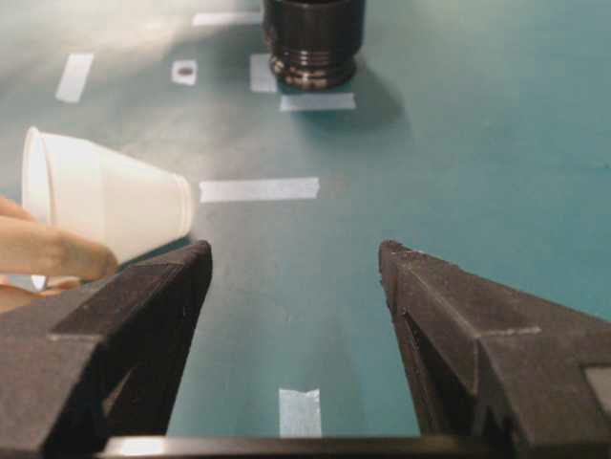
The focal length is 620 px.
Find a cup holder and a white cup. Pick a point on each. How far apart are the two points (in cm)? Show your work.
Cup holder: at (312, 38), depth ≈ 40.6 cm
White cup: at (105, 201), depth ≈ 28.0 cm
Gap across the image ≈ 14.9 cm
Depth gap = 40.6 − 28.0 = 12.6 cm
Straight-line distance = √(gap across the image² + depth gap²) = √(14.9² + 12.6²) = 19.5 cm
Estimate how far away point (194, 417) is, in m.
0.28
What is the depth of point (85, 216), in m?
0.27
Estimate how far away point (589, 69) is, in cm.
46.2
